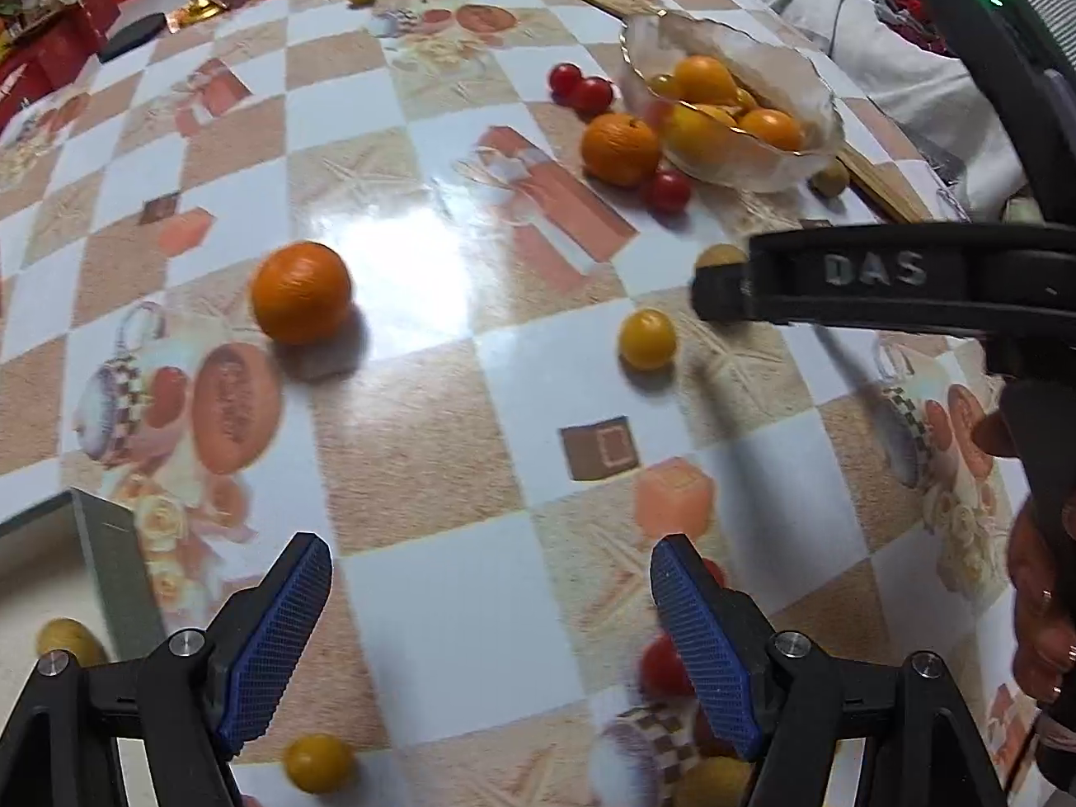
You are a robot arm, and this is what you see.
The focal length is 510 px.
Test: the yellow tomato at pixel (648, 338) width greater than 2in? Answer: No.
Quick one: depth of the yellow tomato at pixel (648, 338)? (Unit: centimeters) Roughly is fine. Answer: 17cm or so.
